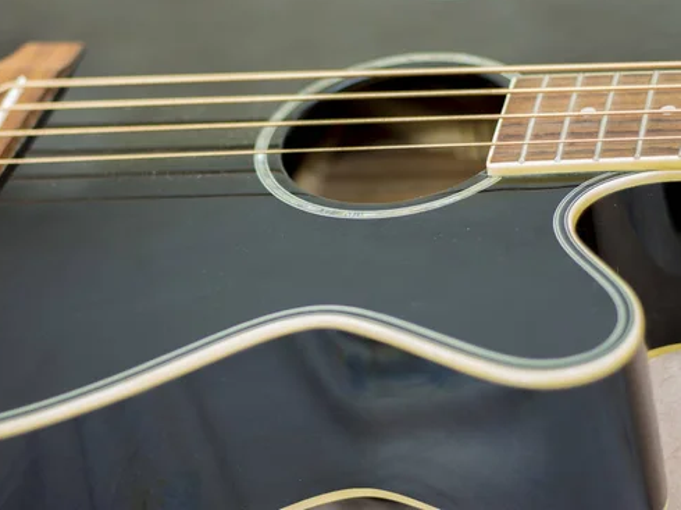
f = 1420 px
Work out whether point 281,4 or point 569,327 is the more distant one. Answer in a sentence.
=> In terms of distance to the camera, between point 281,4 and point 569,327 the larger belongs to point 281,4.
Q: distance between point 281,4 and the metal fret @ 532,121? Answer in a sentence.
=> The metal fret @ 532,121 lies at a distance from point 281,4 of about 19.6 cm.
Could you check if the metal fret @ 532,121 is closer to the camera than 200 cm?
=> yes
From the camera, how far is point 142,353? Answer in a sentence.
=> The z-distance from the camera to point 142,353 is 64.5 cm.
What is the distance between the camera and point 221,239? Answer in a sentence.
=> In this image, the depth of point 221,239 is roughly 68.7 cm.
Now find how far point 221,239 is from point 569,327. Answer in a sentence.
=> distance from point 569,327 to point 221,239 is roughly 17.3 cm
